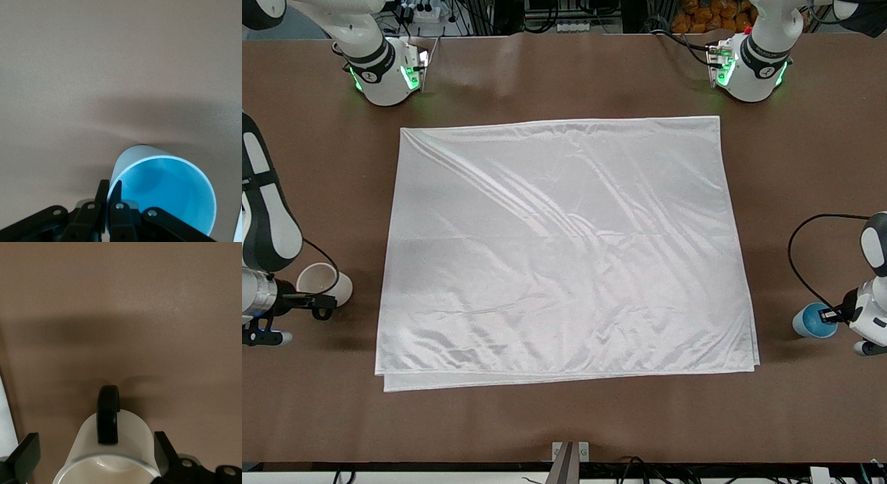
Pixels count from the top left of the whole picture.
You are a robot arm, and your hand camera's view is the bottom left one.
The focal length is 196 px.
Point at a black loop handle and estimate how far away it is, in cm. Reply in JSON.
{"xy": [109, 414], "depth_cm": 14.9}
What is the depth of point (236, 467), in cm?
9.6
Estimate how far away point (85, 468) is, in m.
0.222
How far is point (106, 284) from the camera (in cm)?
19.4
